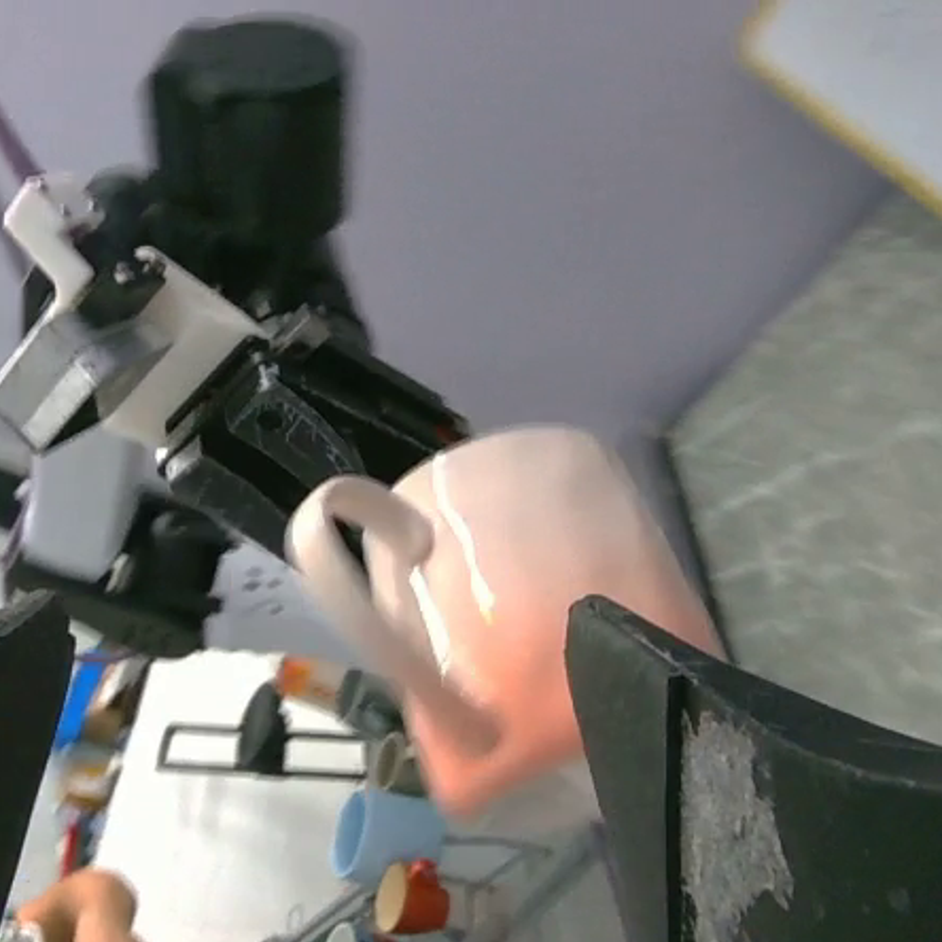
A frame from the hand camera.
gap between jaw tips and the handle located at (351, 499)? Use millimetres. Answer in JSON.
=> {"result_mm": 58}
